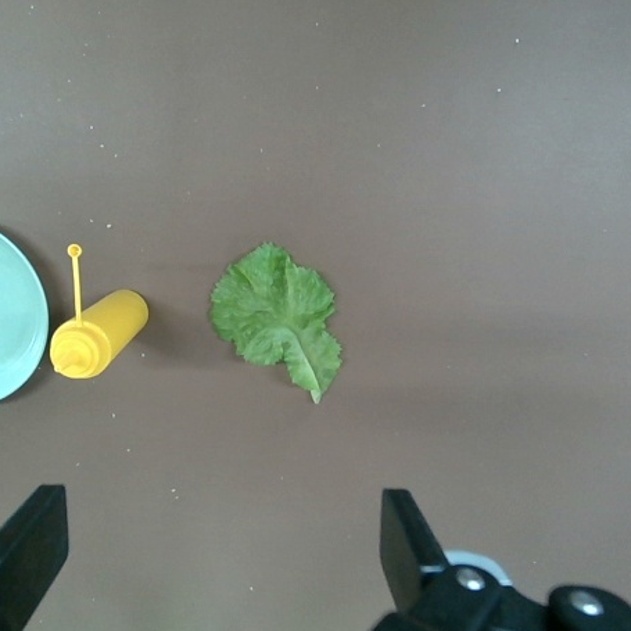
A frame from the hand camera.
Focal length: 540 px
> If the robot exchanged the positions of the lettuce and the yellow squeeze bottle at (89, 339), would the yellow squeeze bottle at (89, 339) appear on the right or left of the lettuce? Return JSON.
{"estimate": "right"}
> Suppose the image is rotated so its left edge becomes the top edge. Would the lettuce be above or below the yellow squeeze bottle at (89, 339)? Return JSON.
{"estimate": "below"}
